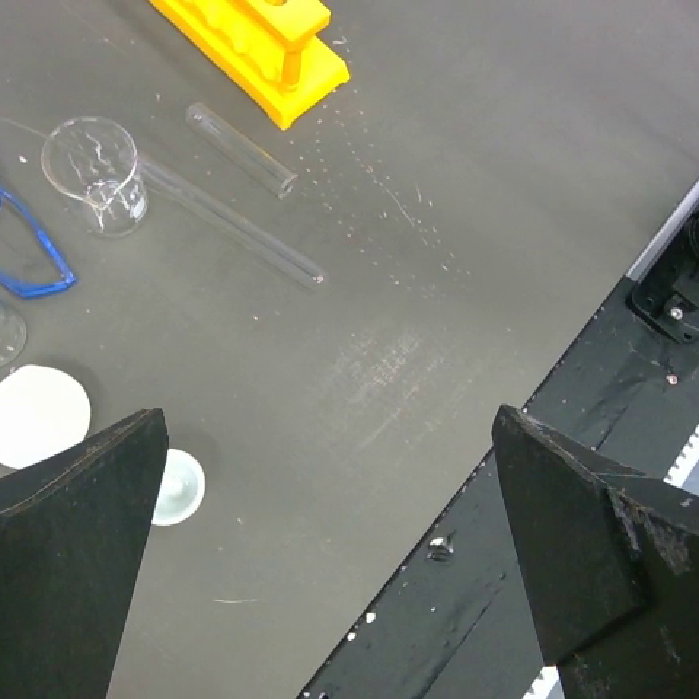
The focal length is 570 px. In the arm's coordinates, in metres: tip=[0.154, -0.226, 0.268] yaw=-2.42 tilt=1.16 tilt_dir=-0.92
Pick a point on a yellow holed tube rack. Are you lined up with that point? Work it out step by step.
Yellow holed tube rack: at (265, 44)
Going straight down, the gripper lands at: (279, 482)
Gap right in the image ~ -0.020 m
Gap up in the image ~ 0.312 m
Image right, in the arm's axes = (cos(yaw), sin(yaw)) = (cos(-2.42), sin(-2.42)) = (-0.751, -0.661)
Image up, in the arm's axes = (-sin(yaw), cos(yaw)) = (0.661, -0.751)
Move = gap right * image right + gap up * image up = -0.020 * (-0.751, -0.661) + 0.312 * (0.661, -0.751) = (0.221, -0.221) m
Goal = tip + move = (0.154, -0.226) + (0.221, -0.221) = (0.375, -0.447) m
Distance to move = sqrt(0.221**2 + (-0.221)**2) = 0.313 m
Lined up (within 0.02 m)? 0.313 >= 0.02, so no
